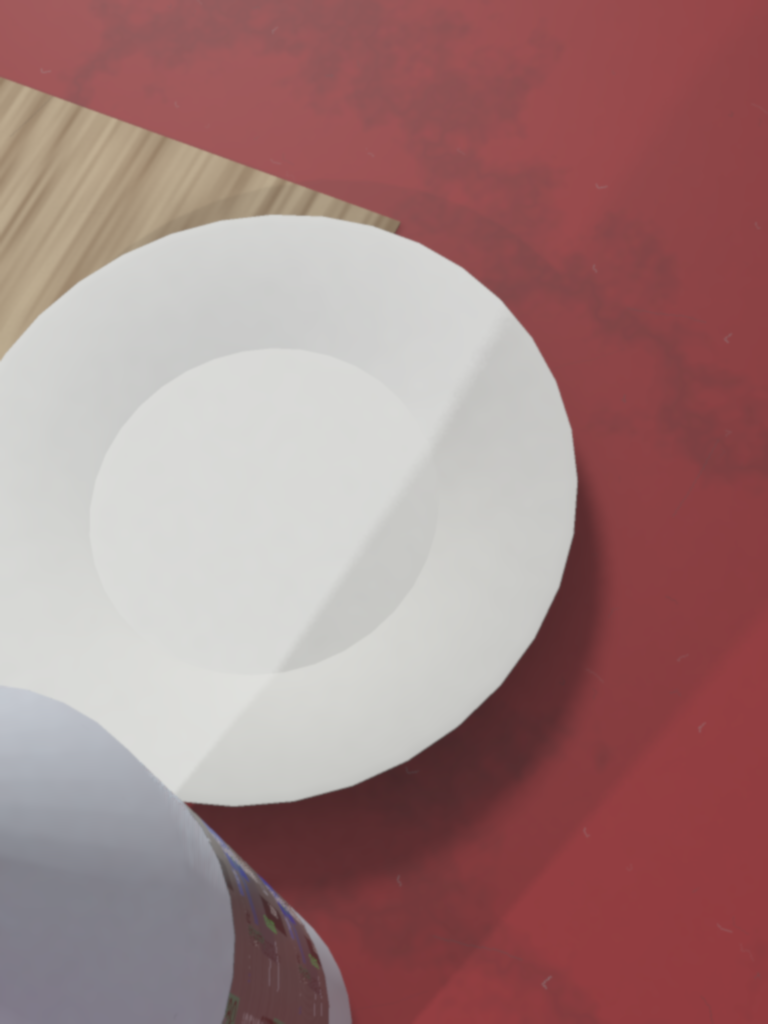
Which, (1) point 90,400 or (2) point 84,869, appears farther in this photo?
(1) point 90,400

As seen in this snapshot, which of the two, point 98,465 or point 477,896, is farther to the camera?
point 98,465

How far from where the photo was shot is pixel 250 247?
487mm

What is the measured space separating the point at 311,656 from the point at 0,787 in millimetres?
232

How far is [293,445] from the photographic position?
0.47 m

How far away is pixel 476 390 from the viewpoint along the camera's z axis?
46.3 cm

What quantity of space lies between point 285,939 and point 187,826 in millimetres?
77

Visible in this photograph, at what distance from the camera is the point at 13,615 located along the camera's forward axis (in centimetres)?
45.1

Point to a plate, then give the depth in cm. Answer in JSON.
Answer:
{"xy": [277, 503], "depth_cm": 46.5}

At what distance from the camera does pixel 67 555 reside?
46.3 cm

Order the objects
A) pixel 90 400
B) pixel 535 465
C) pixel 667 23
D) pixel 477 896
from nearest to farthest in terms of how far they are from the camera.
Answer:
pixel 477 896 < pixel 535 465 < pixel 90 400 < pixel 667 23

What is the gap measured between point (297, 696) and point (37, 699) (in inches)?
7.42

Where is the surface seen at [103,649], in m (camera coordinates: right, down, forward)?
(-0.078, 0.038, 0.449)

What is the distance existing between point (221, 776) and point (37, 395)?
13.1cm

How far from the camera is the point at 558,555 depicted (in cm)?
43.6

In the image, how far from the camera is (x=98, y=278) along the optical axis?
48.7 cm

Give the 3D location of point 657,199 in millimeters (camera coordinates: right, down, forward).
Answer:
(84, -96, 495)

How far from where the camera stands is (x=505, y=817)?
1.401ft
